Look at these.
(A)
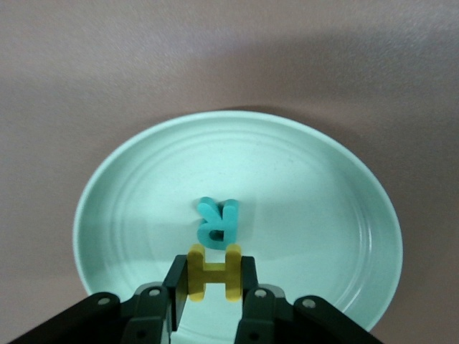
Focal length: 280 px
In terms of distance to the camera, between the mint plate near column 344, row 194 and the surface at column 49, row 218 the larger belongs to the surface at column 49, row 218.
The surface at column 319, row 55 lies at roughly 6 inches from the camera.
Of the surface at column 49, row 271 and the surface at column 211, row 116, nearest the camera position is the surface at column 211, row 116.
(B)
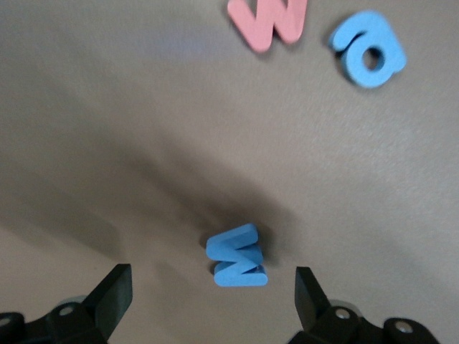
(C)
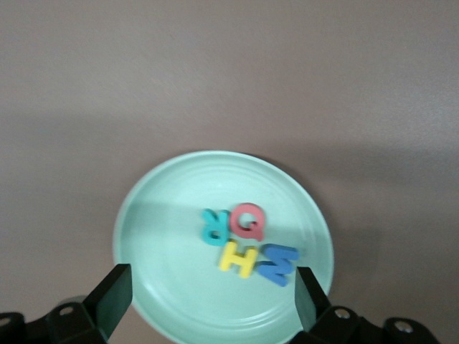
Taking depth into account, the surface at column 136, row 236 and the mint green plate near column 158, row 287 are 2 inches apart.
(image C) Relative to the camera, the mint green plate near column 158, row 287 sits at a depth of 11 inches.
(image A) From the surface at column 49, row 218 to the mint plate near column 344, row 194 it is 8 inches.
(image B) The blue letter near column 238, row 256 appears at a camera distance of 6 inches.
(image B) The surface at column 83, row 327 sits 4 inches from the camera.
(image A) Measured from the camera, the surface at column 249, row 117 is 5 inches away.
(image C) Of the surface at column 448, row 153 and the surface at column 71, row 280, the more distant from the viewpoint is the surface at column 71, row 280.
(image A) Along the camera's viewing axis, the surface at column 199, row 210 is 7 inches out.
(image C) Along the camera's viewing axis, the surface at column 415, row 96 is 9 inches out.
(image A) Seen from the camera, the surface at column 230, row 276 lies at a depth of 6 inches.
